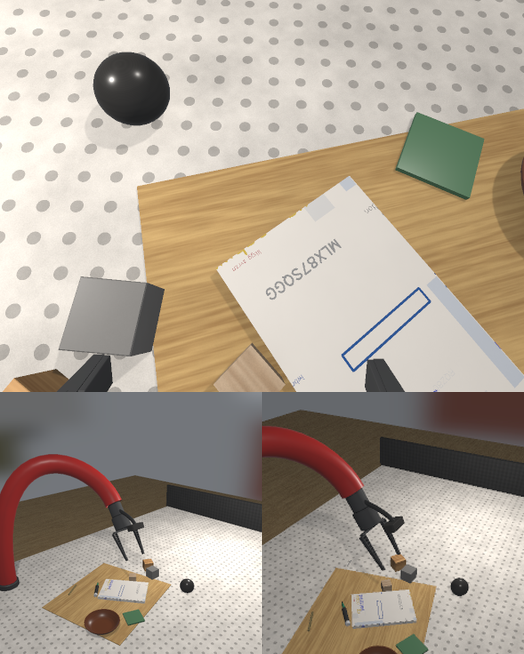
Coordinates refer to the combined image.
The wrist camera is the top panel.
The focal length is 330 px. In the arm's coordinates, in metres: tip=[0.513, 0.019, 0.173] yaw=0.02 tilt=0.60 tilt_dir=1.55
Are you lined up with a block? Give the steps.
Block: pixel (249, 384)
Spot straight below the gripper: (247, 351)
Error right in the picture: about 0.002 m
Error up in the picture: about -0.017 m
Picture right, in the arm's axes = (cos(yaw), sin(yaw)) = (cos(0.02), sin(0.02)) = (1.000, 0.020)
Picture up, in the arm's axes = (-sin(yaw), cos(yaw)) = (-0.020, 1.000)
Move = error right * picture right + error up * picture up = 0.002 * (1.000, 0.020) + (-0.017) * (-0.020, 1.000) = (0.002, -0.017) m
New position = tip + move = (0.513, 0.019) + (0.002, -0.017) = (0.515, 0.002) m
Distance to move = sqrt(0.002^2 + (-0.017)^2) = 0.017 m
Lined up (within 0.02 m)? 0.017 < 0.02, so yes
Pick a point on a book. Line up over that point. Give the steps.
Book: pixel (363, 308)
Spot straight below the gripper: (247, 351)
Error right in the picture: about 0.078 m
Error up in the picture: about 0.026 m
Picture right, in the arm's axes = (cos(yaw), sin(yaw)) = (cos(0.02), sin(0.02)) = (1.000, 0.020)
Picture up, in the arm's axes = (-sin(yaw), cos(yaw)) = (-0.020, 1.000)
Move = error right * picture right + error up * picture up = 0.078 * (1.000, 0.020) + 0.026 * (-0.020, 1.000) = (0.077, 0.028) m
New position = tip + move = (0.513, 0.019) + (0.077, 0.028) = (0.590, 0.047) m
Distance to move = sqrt(0.077^2 + 0.028^2) = 0.082 m
Lined up before moving (within 0.02 m)? 0.082 >= 0.02, so no
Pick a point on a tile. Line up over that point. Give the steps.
Tile: pixel (440, 155)
Spot straight below the gripper: (247, 351)
Error right in the picture: about 0.156 m
Error up in the picture: about 0.152 m
Picture right, in the arm's axes = (cos(yaw), sin(yaw)) = (cos(0.02), sin(0.02)) = (1.000, 0.020)
Picture up, in the arm's axes = (-sin(yaw), cos(yaw)) = (-0.020, 1.000)
Move = error right * picture right + error up * picture up = 0.156 * (1.000, 0.020) + 0.152 * (-0.020, 1.000) = (0.153, 0.155) m
New position = tip + move = (0.513, 0.019) + (0.153, 0.155) = (0.666, 0.174) m
Distance to move = sqrt(0.153^2 + 0.155^2) = 0.218 m
Lined up before moving (within 0.02 m)? 0.218 >= 0.02, so no
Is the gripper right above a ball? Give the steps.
Ball: pixel (131, 88)
Spot straight below the gripper: (247, 351)
Error right in the picture: about -0.094 m
Error up in the picture: about 0.173 m
Picture right, in the arm's axes = (cos(yaw), sin(yaw)) = (cos(0.02), sin(0.02)) = (1.000, 0.020)
Picture up, in the arm's axes = (-sin(yaw), cos(yaw)) = (-0.020, 1.000)
Move = error right * picture right + error up * picture up = -0.094 * (1.000, 0.020) + 0.173 * (-0.020, 1.000) = (-0.097, 0.171) m
New position = tip + move = (0.513, 0.019) + (-0.097, 0.171) = (0.416, 0.190) m
Distance to move = sqrt((-0.097)^2 + 0.171^2) = 0.197 m
Lined up (within 0.02 m)? 0.197 >= 0.02, so no
